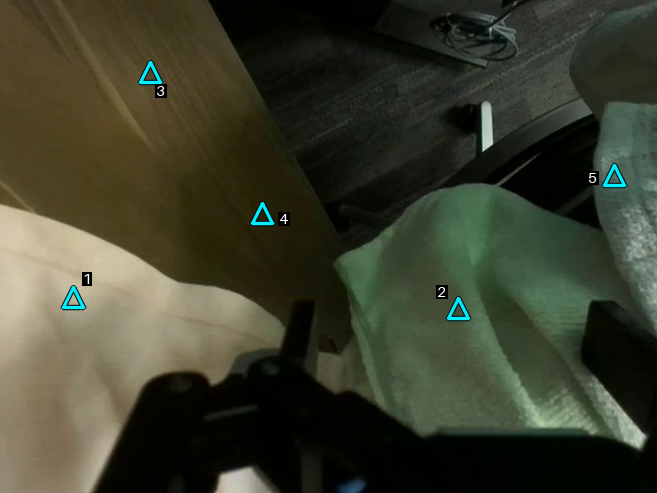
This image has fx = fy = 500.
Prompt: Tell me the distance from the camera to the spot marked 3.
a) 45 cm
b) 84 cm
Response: a

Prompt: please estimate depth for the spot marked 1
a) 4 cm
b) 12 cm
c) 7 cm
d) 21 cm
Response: d

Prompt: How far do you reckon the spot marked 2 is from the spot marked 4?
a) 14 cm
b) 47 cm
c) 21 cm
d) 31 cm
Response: d

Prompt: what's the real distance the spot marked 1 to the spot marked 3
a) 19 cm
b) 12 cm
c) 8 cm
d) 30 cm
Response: d

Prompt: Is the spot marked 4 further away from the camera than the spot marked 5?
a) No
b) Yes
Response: b

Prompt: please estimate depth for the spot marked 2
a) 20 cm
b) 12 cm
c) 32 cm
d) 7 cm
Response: a

